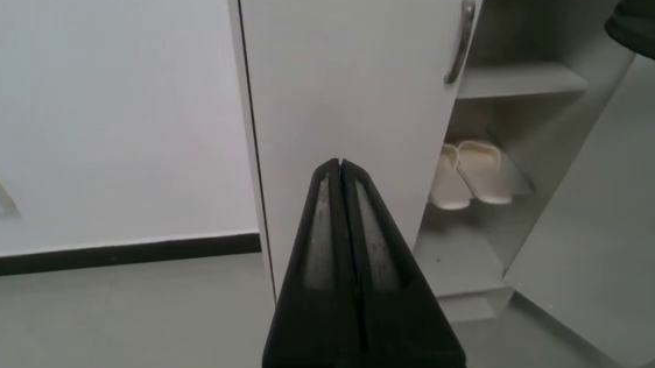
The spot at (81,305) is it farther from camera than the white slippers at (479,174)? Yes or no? yes
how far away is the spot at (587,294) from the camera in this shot about 67.6 centimeters
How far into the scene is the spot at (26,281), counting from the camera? about 91.9 centimeters
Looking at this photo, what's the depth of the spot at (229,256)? about 99.2 centimeters
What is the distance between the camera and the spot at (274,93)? about 41.3 centimeters
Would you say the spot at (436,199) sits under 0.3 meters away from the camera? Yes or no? no
